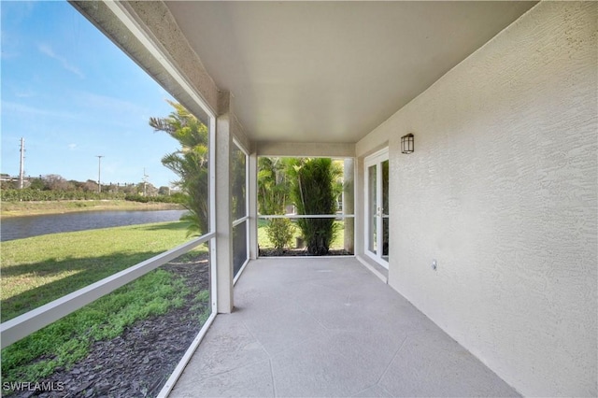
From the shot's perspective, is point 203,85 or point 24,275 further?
point 203,85

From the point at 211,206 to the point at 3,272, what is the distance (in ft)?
6.98

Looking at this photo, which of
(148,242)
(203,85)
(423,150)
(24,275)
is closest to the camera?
(24,275)

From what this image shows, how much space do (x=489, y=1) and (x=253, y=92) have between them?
2244 mm

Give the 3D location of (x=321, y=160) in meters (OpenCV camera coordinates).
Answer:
(0.57, -0.97, 6.29)

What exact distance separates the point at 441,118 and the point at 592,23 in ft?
4.31

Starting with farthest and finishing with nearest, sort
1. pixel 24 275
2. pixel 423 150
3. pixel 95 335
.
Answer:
1. pixel 423 150
2. pixel 95 335
3. pixel 24 275

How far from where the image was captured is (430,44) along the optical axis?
2.05 meters

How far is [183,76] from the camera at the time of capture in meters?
2.04

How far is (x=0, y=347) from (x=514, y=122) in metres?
2.92

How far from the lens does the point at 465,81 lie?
231 cm

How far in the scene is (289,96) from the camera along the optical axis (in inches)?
123

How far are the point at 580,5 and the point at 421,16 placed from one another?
0.82 meters

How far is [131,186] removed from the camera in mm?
1616

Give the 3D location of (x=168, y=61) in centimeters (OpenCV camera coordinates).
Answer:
(-94, -100, 182)

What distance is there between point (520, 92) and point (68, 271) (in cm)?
289

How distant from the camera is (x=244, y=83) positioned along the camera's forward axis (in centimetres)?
279

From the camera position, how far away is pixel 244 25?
71.6 inches

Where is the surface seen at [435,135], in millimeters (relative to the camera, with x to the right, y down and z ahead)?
(1524, -702, 2799)

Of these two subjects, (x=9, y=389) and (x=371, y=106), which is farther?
(x=371, y=106)

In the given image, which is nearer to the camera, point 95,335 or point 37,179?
point 37,179

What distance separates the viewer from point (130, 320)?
5.41ft

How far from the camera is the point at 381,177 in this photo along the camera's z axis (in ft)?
16.4
